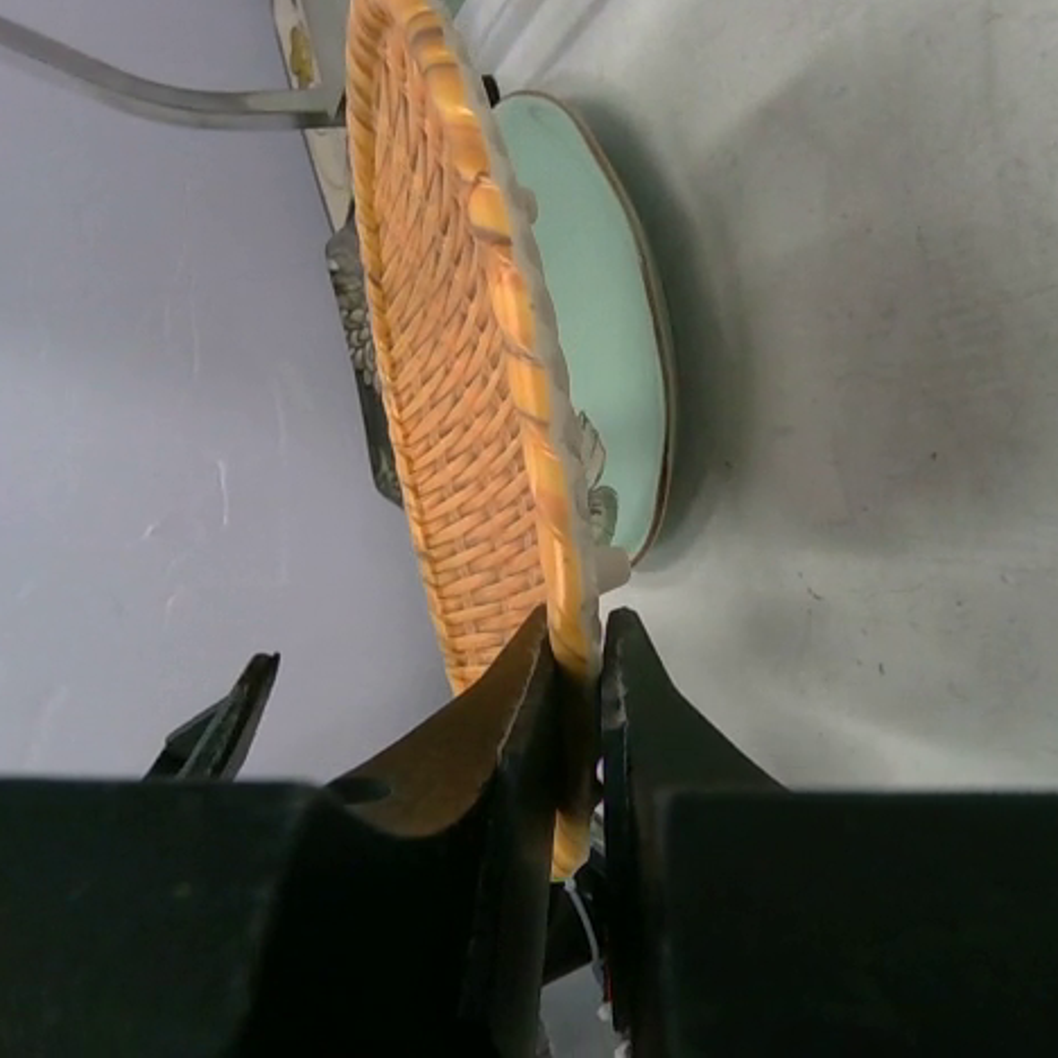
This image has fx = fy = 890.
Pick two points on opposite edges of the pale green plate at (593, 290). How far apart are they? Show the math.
Actual span ≈ 15.3 cm
Edges: (550, 97), (662, 514)
Apparent span = √((662 − 550)² + (514 − 97)²) = 432 px
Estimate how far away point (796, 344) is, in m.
0.26
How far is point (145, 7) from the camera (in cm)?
72.1
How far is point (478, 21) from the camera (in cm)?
40.4
